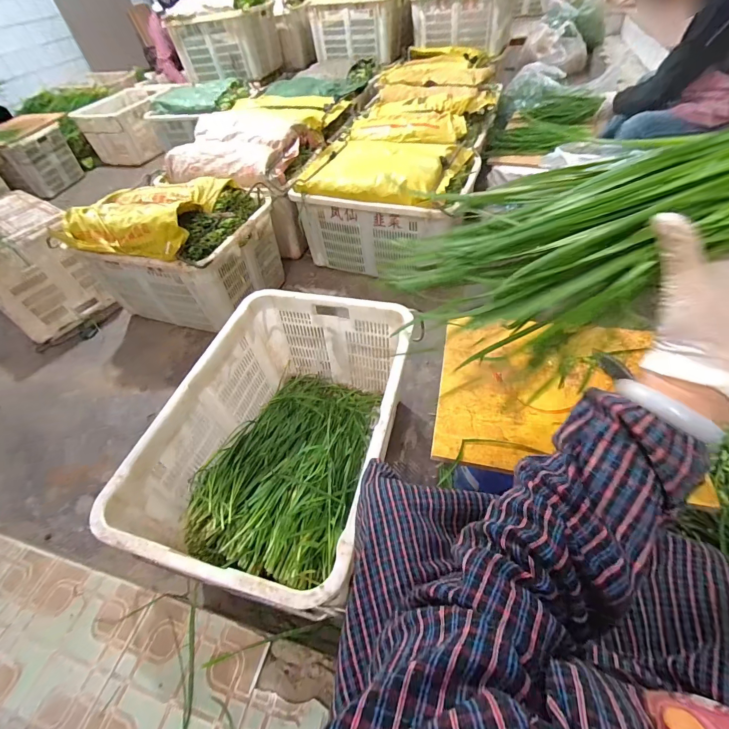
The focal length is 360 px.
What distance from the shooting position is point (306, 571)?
0.78 m

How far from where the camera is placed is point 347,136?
1731 mm

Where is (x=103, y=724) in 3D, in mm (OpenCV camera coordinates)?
(-422, 582, 584)

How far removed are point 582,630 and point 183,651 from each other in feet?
2.26

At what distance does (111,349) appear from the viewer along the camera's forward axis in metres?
1.43

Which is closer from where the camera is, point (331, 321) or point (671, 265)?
point (671, 265)

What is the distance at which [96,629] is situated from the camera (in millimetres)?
671

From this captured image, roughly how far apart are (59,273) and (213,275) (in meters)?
0.85

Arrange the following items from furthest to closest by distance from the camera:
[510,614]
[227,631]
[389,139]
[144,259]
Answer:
[389,139], [144,259], [227,631], [510,614]

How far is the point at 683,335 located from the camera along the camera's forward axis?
248 millimetres

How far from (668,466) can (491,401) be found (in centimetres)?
43.8

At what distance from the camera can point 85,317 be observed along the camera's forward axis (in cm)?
163.8

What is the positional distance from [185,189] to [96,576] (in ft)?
3.99

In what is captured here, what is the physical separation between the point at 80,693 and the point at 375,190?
56.86 inches

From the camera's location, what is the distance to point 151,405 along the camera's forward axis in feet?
4.18

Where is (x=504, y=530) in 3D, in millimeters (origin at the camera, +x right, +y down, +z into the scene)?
(105, 124, 272)

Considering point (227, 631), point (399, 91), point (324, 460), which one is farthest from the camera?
point (399, 91)

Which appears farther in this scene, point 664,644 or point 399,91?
point 399,91

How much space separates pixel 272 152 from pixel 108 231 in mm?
702

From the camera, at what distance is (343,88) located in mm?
2207

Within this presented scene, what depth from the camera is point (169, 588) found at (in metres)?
0.87

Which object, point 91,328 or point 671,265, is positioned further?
point 91,328

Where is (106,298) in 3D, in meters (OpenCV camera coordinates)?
(-1.160, -0.295, 1.625)
